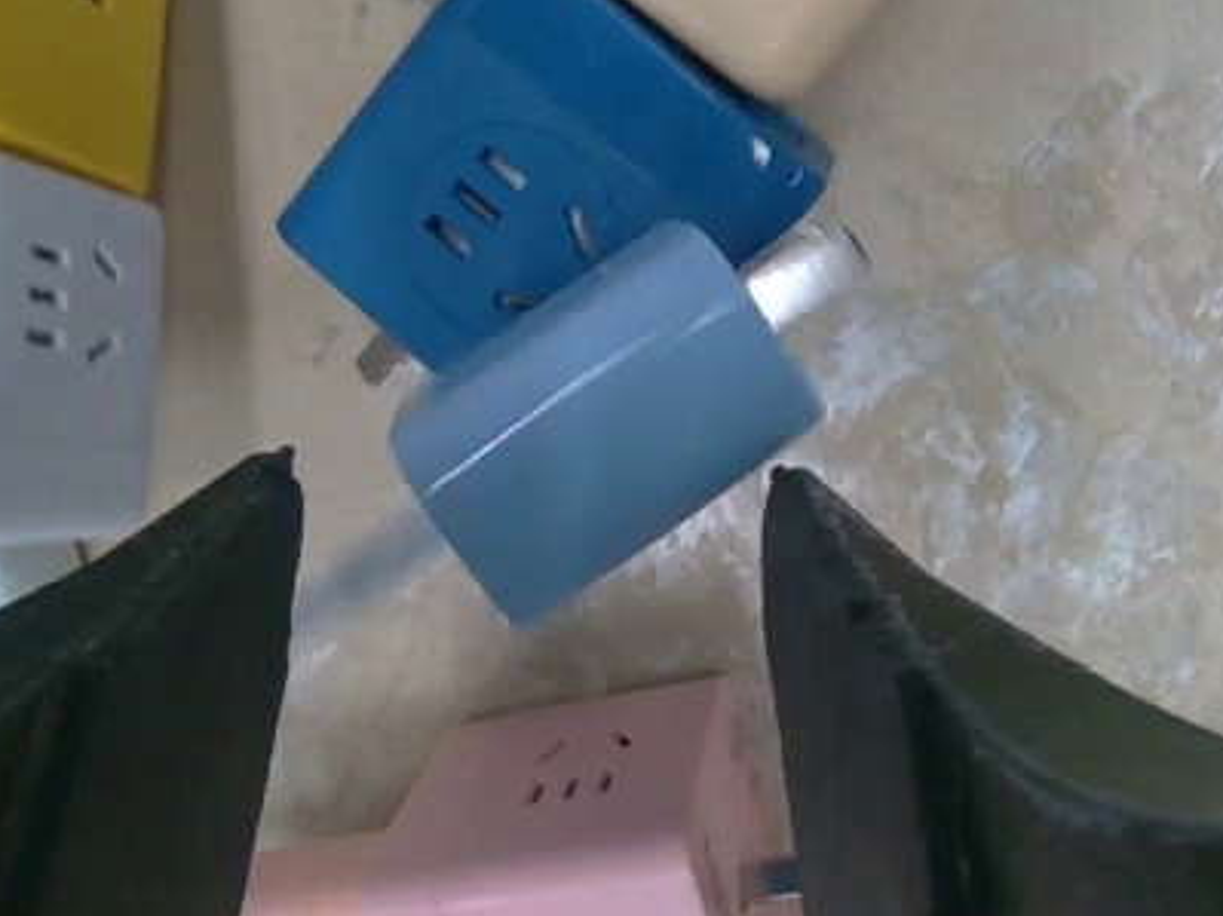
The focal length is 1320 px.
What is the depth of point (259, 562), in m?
0.125
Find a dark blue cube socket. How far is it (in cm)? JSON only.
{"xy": [525, 188], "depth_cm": 18.6}
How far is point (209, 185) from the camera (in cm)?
26.1
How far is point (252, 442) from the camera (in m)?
0.269
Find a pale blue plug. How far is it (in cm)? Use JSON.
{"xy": [602, 418], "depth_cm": 14.5}
